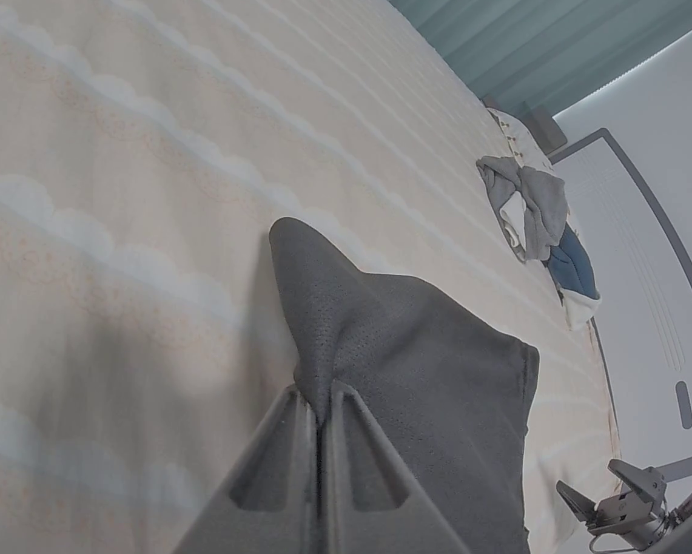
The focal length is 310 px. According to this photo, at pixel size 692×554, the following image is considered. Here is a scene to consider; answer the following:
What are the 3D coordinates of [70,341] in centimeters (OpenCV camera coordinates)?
(-9.3, 2.6, 8.5)

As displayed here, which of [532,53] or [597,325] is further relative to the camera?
[532,53]

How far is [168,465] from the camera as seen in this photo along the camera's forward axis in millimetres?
96

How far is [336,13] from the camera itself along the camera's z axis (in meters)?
0.387

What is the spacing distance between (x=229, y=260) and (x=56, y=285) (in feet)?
0.248

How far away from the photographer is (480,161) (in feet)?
1.915

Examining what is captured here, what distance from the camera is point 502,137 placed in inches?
44.36

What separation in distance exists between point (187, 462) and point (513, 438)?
0.886 feet

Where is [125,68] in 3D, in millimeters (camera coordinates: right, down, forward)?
(-120, -111, 123)

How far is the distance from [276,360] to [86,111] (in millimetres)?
149

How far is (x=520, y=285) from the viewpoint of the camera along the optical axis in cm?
49.2

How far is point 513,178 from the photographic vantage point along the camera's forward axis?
565 mm

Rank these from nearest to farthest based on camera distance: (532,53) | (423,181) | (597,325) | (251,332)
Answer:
(251,332) < (423,181) < (597,325) < (532,53)

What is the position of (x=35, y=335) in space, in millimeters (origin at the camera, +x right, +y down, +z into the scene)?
(-102, 24, 76)

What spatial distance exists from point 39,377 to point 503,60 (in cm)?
187.4

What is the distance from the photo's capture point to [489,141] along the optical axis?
826 millimetres

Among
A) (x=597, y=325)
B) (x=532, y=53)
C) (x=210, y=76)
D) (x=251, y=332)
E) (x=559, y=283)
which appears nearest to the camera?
(x=251, y=332)

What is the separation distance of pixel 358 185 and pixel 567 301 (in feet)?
2.474

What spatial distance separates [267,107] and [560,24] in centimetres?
175.6

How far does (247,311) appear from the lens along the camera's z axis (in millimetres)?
142

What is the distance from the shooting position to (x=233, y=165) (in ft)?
0.530

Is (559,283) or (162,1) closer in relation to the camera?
(162,1)
